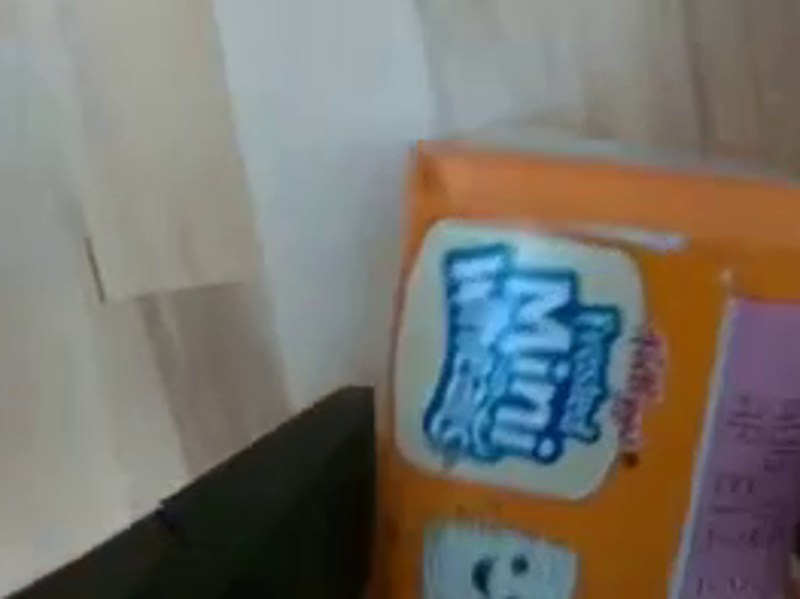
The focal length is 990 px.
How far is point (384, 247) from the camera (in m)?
0.219
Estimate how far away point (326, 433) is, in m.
0.092
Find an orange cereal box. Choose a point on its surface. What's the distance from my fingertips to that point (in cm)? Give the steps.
Where the fingertips would meet: pixel (570, 430), depth: about 11.0 cm
Orange cereal box: pixel (631, 293), depth: about 8.2 cm
Forward = object depth - fingertip depth = 8.2 - 11.0 = -2.8 cm
Right of the fingertips: about 0.3 cm
Down from the fingertips: about -1.6 cm
Total distance = sqrt(forward^2 + right^2 + down^2) = sqrt((-2.8)^2 + 0.3^2 + (-1.6)^2) = 3.2 cm
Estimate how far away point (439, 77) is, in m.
0.214
